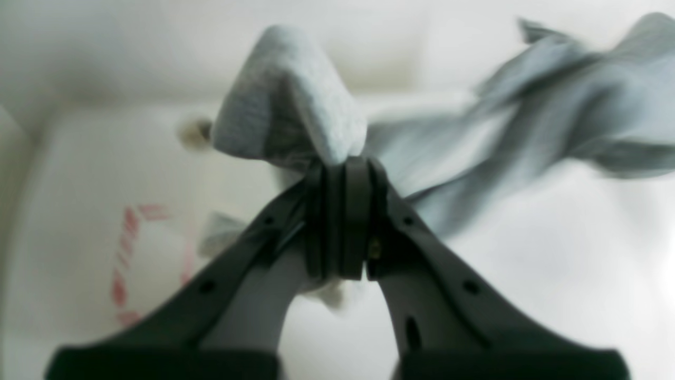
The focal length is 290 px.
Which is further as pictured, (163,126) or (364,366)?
(163,126)

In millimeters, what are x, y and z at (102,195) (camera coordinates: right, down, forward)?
(-362, 3, 426)

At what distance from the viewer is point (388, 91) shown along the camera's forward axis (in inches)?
23.80

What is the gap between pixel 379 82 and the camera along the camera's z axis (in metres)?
0.590

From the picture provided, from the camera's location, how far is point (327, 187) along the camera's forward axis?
0.103m

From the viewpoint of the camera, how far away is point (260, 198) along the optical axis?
0.442 meters

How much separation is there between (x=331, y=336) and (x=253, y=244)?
1.051 ft

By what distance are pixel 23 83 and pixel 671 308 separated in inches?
43.04

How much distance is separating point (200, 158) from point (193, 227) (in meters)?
0.125

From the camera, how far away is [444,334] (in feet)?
0.200

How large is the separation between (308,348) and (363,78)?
485 mm

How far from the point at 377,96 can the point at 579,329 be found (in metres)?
0.502

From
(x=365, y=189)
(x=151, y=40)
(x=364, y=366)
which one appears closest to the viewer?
(x=365, y=189)

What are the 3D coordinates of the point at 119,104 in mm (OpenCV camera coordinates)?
(-415, -164, 527)

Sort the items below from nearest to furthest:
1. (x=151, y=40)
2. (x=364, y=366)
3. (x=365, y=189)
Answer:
(x=365, y=189) < (x=364, y=366) < (x=151, y=40)

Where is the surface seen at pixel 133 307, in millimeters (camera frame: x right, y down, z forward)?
(-259, 141, 350)

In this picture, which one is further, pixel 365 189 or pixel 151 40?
pixel 151 40

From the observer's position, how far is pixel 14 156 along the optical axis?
21.76 inches

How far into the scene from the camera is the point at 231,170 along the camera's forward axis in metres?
0.464

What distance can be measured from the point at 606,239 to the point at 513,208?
149mm

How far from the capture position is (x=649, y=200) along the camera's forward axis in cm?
49.4

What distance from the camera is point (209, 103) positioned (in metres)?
0.540

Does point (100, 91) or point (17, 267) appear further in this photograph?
point (100, 91)
